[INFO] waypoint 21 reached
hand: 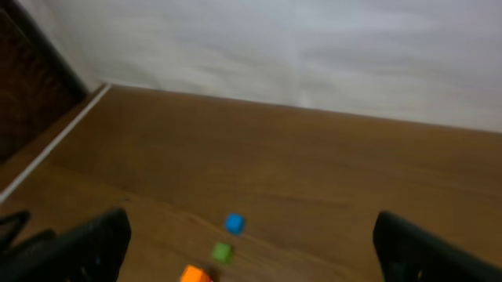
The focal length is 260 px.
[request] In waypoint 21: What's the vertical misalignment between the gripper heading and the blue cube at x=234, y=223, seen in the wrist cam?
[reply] Down by 29.2 centimeters
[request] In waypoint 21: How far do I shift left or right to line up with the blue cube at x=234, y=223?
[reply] Left by 3.6 centimeters
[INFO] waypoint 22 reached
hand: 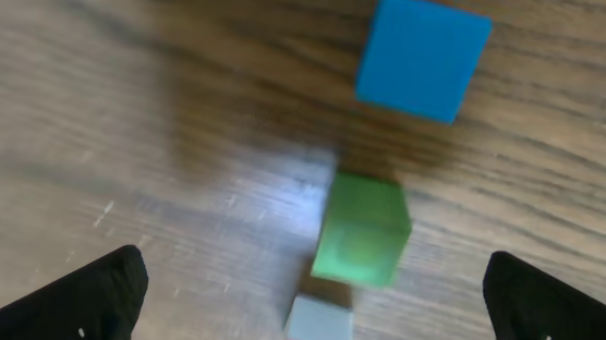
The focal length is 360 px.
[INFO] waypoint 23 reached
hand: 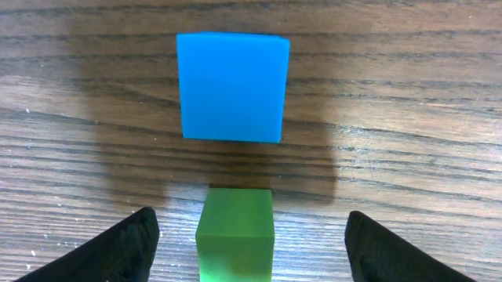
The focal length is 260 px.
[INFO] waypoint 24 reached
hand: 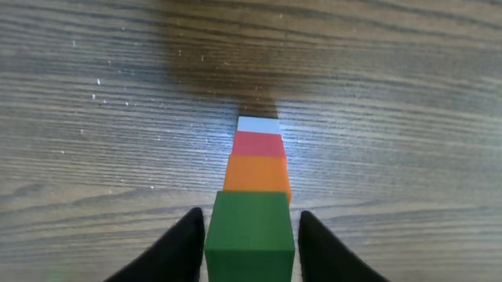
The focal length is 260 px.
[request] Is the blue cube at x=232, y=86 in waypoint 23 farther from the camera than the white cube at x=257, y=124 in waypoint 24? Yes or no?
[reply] No
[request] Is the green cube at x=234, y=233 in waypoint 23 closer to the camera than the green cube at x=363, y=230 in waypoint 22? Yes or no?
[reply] Yes
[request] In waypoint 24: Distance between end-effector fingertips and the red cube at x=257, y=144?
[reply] 4.2 centimeters
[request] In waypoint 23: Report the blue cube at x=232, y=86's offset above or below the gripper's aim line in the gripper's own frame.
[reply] Up by 5.7 centimeters
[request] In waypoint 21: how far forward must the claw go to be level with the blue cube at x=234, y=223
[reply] 28.4 centimeters
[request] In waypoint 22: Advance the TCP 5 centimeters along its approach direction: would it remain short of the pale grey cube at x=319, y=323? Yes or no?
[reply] No
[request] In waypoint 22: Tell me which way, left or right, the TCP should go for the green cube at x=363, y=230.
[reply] Right
